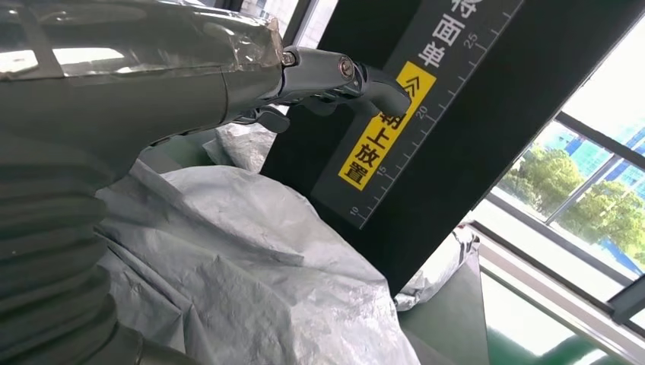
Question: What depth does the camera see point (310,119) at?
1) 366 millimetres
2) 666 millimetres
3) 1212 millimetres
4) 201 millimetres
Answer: 4

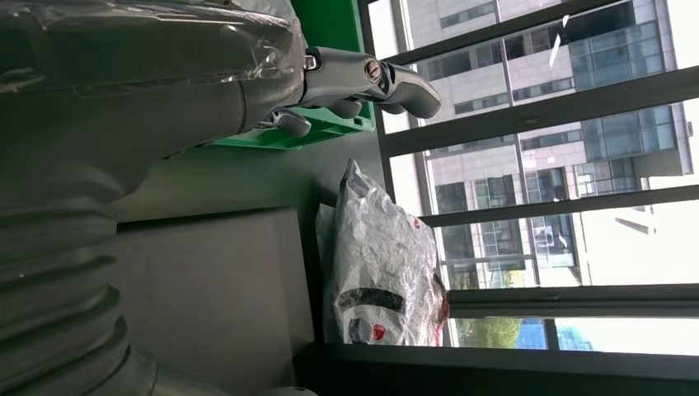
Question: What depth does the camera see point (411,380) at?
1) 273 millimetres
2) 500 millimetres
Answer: 1

